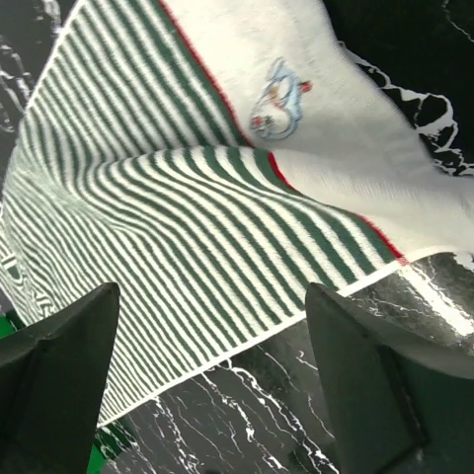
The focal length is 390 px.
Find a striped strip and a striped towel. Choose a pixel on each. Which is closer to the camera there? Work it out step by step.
Striped strip: pixel (213, 249), depth ≈ 33.5 cm
Striped towel: pixel (208, 162), depth ≈ 27.0 cm
Comparison: 27.0 < 33.5
Closer to the camera: striped towel
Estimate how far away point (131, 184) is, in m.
0.36
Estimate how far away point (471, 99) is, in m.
0.19
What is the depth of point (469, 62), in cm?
18.4
